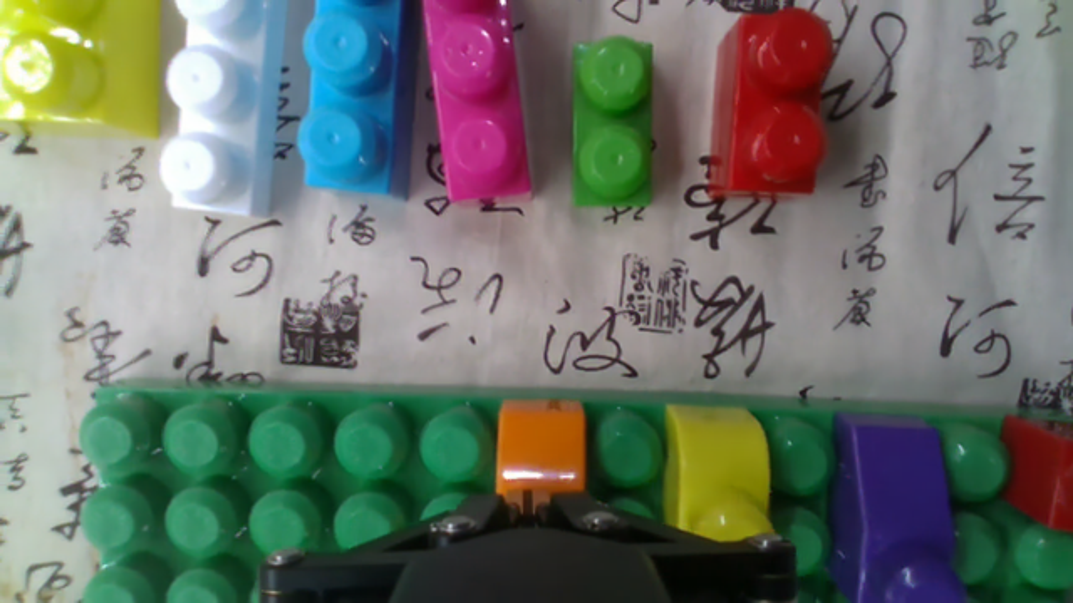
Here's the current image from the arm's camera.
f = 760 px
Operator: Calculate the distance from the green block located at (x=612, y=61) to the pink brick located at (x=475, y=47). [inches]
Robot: 2.0 inches
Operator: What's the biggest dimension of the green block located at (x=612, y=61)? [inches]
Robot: 2.4 inches
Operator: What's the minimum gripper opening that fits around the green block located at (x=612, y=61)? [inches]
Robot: 1.2 inches
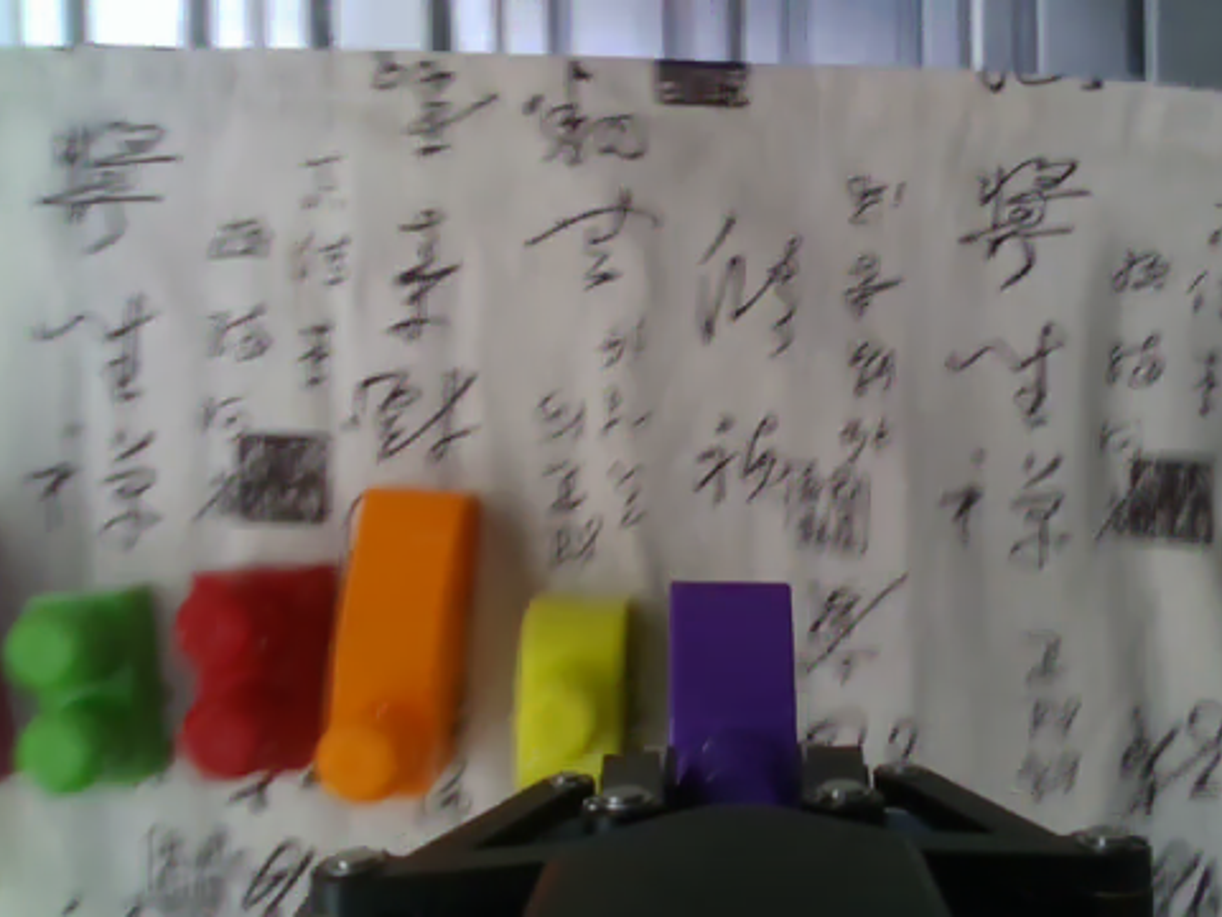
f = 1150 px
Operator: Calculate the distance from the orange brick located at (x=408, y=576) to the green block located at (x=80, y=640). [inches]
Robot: 3.9 inches
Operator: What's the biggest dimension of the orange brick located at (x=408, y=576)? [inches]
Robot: 3.7 inches
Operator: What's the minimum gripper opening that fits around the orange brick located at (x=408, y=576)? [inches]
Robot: 1.6 inches
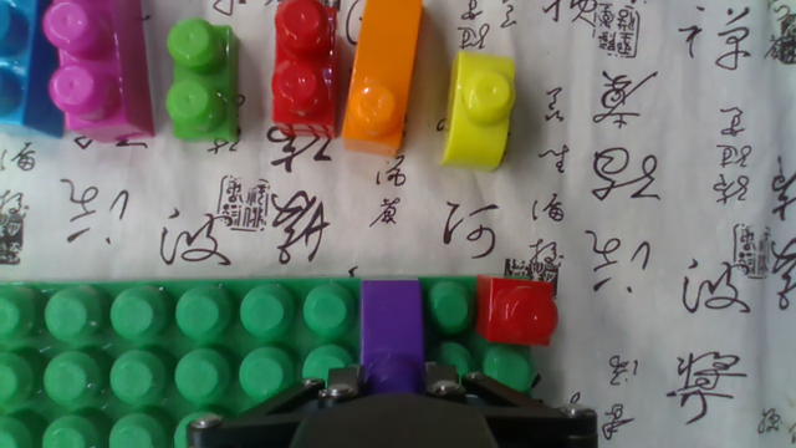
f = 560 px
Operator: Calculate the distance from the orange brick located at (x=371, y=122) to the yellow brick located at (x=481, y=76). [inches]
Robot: 2.4 inches
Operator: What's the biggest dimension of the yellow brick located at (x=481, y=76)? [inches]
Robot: 2.4 inches
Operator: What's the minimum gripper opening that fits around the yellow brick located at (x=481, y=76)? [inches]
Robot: 1.3 inches
